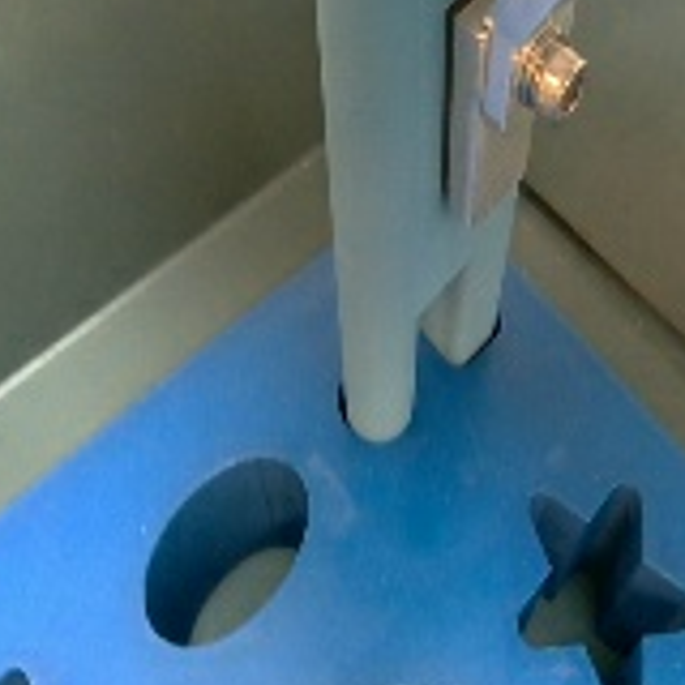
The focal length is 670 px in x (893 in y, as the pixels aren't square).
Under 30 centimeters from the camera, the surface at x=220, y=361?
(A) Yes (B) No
(A)
